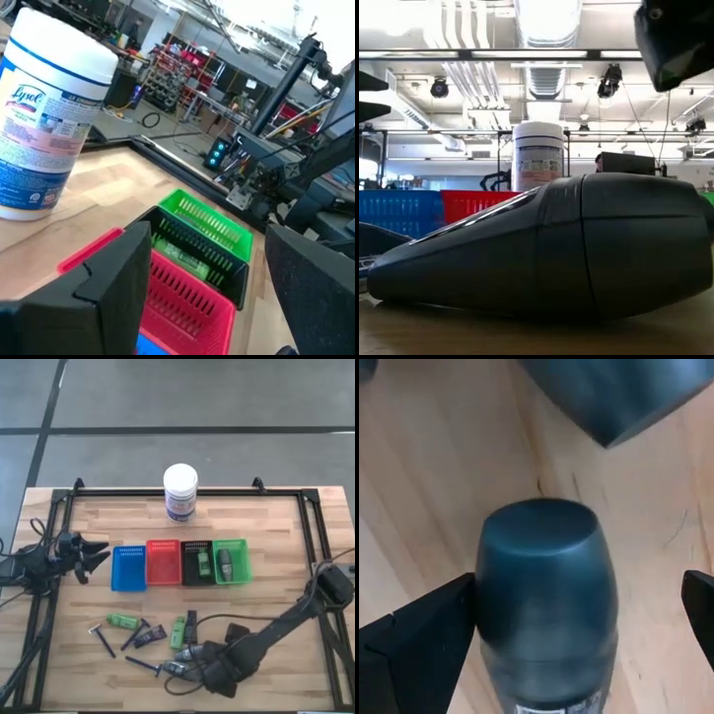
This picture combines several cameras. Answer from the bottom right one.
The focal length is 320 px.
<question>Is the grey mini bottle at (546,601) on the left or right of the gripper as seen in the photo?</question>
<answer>Left</answer>
